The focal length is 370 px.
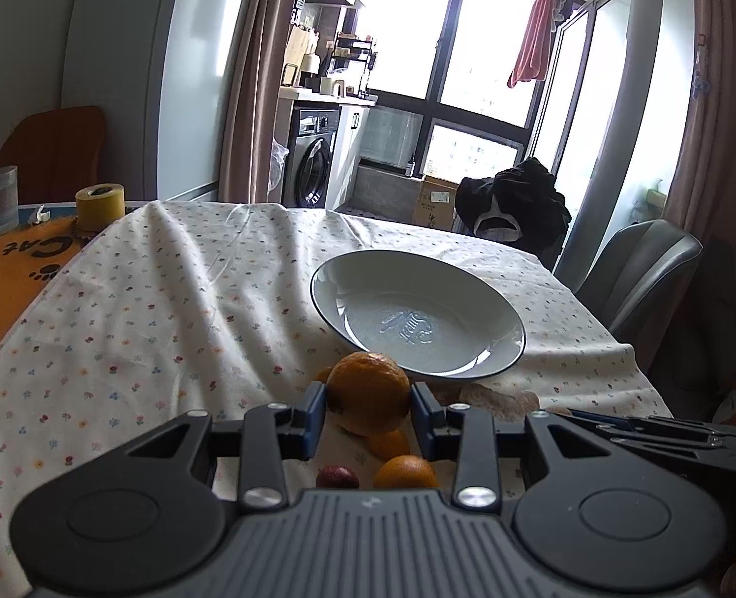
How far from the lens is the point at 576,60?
5.072ft

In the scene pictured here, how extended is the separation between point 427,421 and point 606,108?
69.69 inches

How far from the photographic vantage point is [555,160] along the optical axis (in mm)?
1745

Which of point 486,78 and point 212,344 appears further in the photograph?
point 486,78

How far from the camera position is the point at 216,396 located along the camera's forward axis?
23.3 centimetres

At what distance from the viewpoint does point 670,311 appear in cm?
100.1

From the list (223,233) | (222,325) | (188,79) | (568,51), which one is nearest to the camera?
(222,325)

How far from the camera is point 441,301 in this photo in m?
0.39

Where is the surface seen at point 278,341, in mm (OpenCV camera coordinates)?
(-75, 36, 302)

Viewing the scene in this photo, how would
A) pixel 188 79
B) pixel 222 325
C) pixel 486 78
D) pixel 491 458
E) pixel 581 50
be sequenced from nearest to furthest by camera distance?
pixel 491 458 → pixel 222 325 → pixel 188 79 → pixel 581 50 → pixel 486 78

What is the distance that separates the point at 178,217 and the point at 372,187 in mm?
2523

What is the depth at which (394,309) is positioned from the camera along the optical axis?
0.37 meters

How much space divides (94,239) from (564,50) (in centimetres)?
273.9

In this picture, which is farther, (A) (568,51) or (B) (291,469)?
(A) (568,51)

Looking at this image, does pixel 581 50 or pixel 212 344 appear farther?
pixel 581 50

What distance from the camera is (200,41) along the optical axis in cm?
77.7

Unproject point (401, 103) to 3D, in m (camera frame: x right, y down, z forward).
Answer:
(0.260, -1.540, 2.579)

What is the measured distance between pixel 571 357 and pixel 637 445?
270 millimetres

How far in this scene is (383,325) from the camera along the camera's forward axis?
0.34 m

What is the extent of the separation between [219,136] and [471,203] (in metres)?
0.93

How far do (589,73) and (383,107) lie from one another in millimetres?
1656

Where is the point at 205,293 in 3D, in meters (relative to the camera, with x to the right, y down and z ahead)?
(-0.153, -0.005, 0.323)

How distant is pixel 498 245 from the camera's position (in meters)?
0.64
